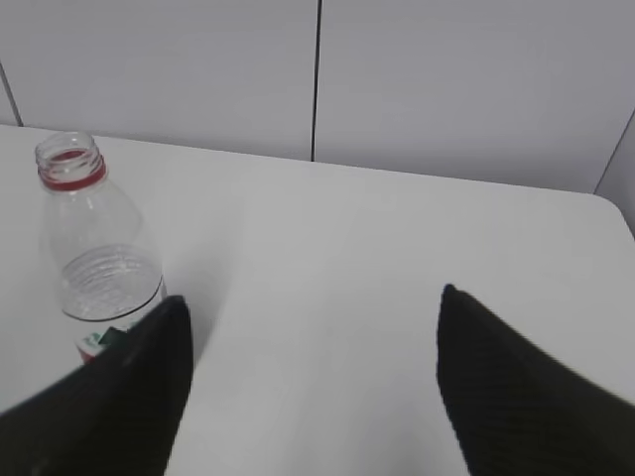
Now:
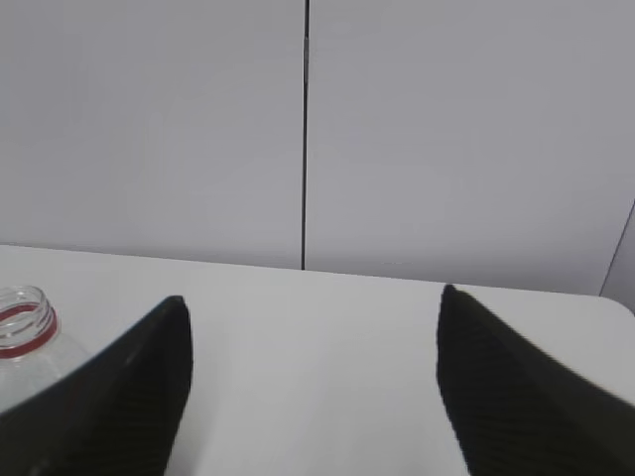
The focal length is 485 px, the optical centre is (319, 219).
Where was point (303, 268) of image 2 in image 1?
[312, 159]
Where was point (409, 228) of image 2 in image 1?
[417, 122]
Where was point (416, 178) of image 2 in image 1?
[427, 70]
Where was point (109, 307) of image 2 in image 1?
[132, 187]
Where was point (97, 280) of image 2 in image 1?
[119, 162]
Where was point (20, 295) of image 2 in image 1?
[73, 141]
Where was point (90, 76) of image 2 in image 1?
out of view
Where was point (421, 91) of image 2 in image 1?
out of view
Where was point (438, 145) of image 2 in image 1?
[451, 35]
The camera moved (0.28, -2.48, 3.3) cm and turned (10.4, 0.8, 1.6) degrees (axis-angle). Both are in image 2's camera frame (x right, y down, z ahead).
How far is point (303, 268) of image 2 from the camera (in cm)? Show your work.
Match in image 1: (312, 159)
Lens distortion: small
Corrected for the turn = (312, 159) rotated by (-10.4, -0.8, -1.6) degrees = (305, 248)
Disparity in y = 248 - 268 = -20 px
Pixels from centre = 248 - 219 = 29 px
Depth = (focal length · move down - pixels from centre · move ahead) / disparity = (485 · (-2.48) - 29 · 3.3) / (-20) = (-1202.8 - 95.7) / (-20) = -1298.5 / (-20) = 64.9 cm
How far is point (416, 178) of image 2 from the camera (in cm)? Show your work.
Match in image 1: (427, 70)
Lens distortion: small
Corrected for the turn = (427, 70) rotated by (-10.4, -0.8, -1.6) degrees = (413, 160)
Disparity in y = 160 - 178 = -18 px
Pixels from centre = 160 - 219 = -59 px
Depth = (focal length · move down - pixels from centre · move ahead) / disparity = (485 · (-2.48) - (-59) · 3.3) / (-18) = (-1202.8 - (-194.7)) / (-18) = -1008.1 / (-18) = 56.0 cm
